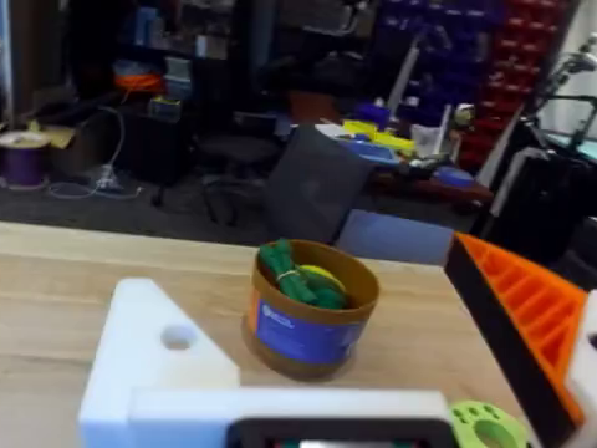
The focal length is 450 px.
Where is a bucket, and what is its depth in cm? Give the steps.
Position in the image: (302, 336)
Endpoints: (252, 284), (360, 335)
Size in pixels = √((360 - 252)² + (335 - 284)²) = 119 px
Actual size ≈ 12.0 cm
Depth = focal length · actual size / size in pixels = 450 · 12.0 / 119 = 45.4 cm
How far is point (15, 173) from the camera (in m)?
2.81
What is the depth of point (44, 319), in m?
0.50
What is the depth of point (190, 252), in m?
0.68
